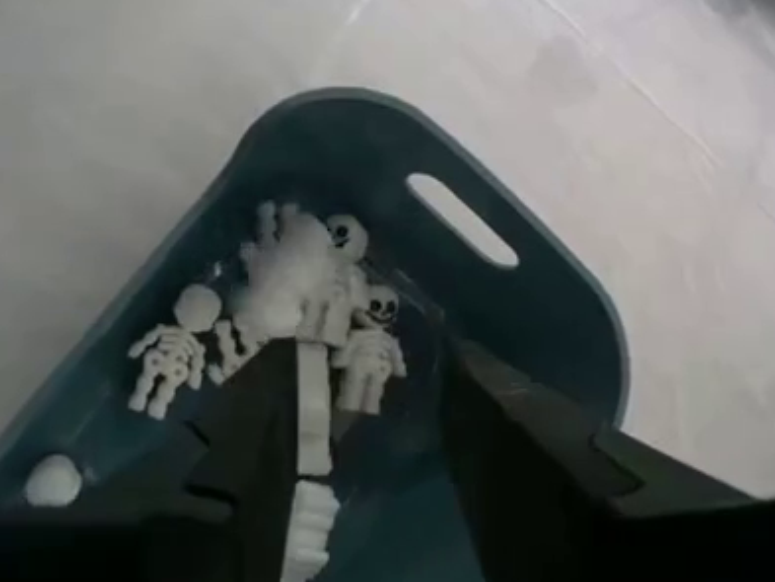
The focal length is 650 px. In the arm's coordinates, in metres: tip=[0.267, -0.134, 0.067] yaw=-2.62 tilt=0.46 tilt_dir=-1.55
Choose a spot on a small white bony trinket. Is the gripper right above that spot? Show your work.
Small white bony trinket: pixel (172, 350)
Where the gripper would land: (294, 344)
Gap right in the picture ~ -0.034 m
Gap up in the picture ~ 0.001 m
Picture right, in the arm's axes = (cos(yaw), sin(yaw)) = (cos(-2.62), sin(-2.62)) = (-0.867, -0.498)
Picture up, in the arm's axes = (-sin(yaw), cos(yaw)) = (0.498, -0.867)
Move = gap right * picture right + gap up * picture up = -0.034 * (-0.867, -0.498) + 0.001 * (0.498, -0.867) = (0.030, 0.016) m
Target = tip + move = (0.267, -0.134) + (0.030, 0.016) = (0.297, -0.118) m
Distance to move = sqrt(0.030**2 + 0.016**2) = 0.034 m
Lined up (within 0.02 m)? 0.034 >= 0.02, so no
